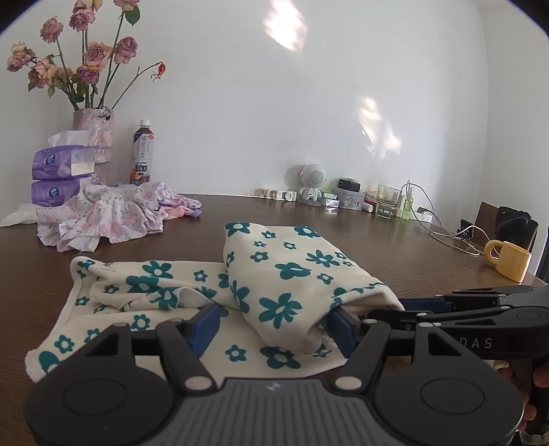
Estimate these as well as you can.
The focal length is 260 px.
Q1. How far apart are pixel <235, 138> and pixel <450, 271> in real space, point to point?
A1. 66.6 cm.

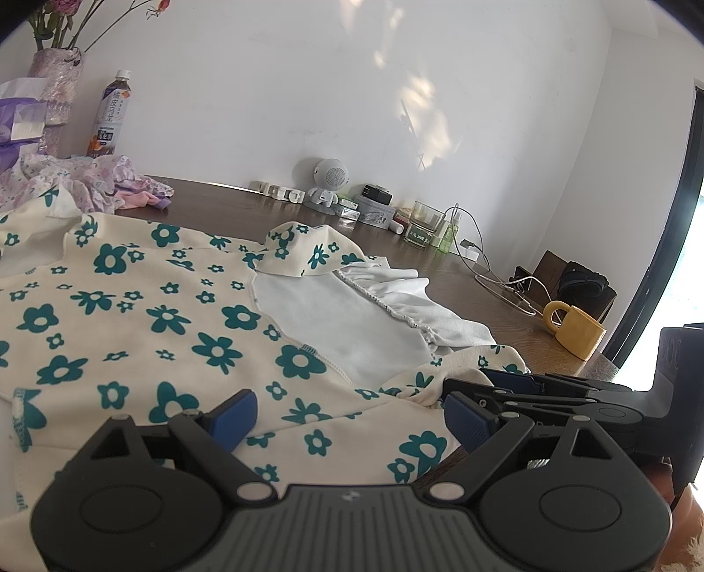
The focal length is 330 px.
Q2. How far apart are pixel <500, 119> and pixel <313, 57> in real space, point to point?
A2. 71.7 cm.

